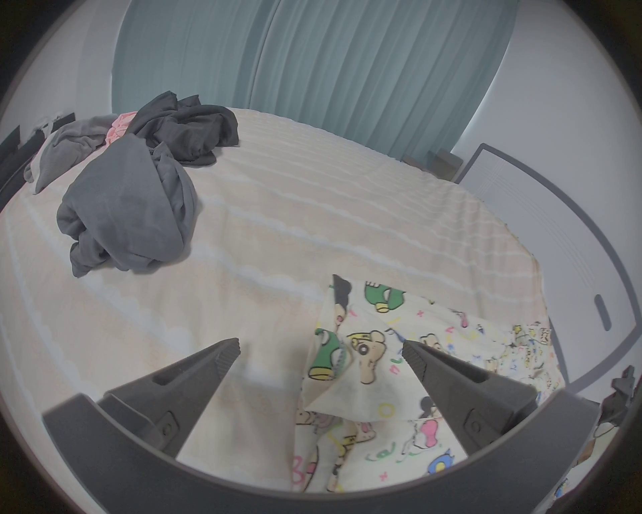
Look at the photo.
The spot at pixel (x=467, y=348) has a depth from the camera of 14.8 cm.
The spot at pixel (x=426, y=142) has a depth from the camera of 119.1 cm.
The depth at the spot at pixel (x=384, y=288) is 17.1 cm.
The camera sees the spot at pixel (x=186, y=258) at a depth of 13.5 cm.
The straight-line distance between the spot at pixel (x=384, y=288) and the spot at pixel (x=467, y=348) is 13.1 cm.
The range from the camera to the spot at pixel (x=450, y=135) is 106.6 cm.
Taking depth into account, the spot at pixel (x=313, y=414) and the spot at pixel (x=301, y=236) are 17.3 cm apart.
